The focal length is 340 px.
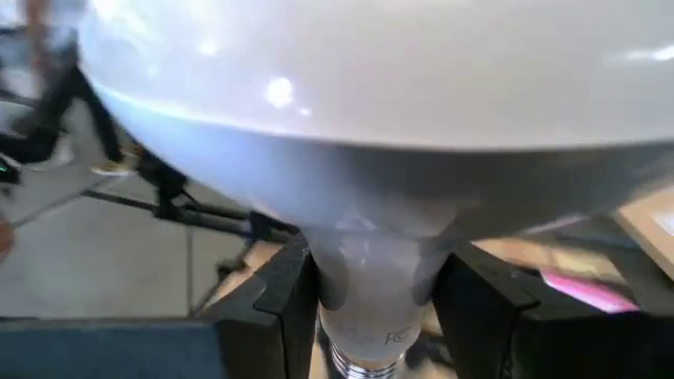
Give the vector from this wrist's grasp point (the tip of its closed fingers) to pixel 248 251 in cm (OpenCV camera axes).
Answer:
(-19.1, 10.9, 60.1)

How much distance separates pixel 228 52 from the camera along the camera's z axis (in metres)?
0.04

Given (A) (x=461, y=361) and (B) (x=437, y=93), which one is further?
(A) (x=461, y=361)

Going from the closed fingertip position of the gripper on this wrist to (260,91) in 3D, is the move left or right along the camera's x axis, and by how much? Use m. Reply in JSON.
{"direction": "left", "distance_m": 0.020}

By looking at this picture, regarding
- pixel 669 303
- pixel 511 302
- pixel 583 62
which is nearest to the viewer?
pixel 583 62

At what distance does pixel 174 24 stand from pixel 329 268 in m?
0.06

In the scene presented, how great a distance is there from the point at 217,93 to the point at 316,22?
0.051 ft

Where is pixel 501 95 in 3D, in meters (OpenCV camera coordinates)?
(0.020, -0.011, 0.041)

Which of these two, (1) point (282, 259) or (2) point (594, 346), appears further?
(1) point (282, 259)

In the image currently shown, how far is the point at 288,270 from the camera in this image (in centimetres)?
7.4

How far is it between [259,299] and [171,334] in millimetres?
29

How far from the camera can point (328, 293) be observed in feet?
0.28

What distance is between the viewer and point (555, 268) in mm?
633

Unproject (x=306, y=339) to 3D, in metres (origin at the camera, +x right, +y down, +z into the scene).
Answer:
(-0.007, 0.038, 0.086)

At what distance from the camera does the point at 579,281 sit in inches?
22.94

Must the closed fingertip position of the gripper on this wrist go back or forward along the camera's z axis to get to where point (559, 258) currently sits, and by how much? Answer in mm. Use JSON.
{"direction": "forward", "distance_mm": 572}

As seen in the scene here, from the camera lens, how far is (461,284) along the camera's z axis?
7.8 centimetres

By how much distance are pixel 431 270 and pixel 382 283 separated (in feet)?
0.04

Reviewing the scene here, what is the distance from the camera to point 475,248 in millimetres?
86

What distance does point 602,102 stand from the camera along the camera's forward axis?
0.04 m

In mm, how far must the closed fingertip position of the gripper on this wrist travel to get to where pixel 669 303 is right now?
760

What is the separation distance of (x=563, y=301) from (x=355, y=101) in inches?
2.16

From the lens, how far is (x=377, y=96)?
41mm

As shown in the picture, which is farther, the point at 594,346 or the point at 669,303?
the point at 669,303

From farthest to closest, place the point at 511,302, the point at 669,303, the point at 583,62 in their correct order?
1. the point at 669,303
2. the point at 511,302
3. the point at 583,62

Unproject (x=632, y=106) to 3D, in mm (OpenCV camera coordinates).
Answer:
(36, -10, 41)

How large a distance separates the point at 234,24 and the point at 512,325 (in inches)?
2.61
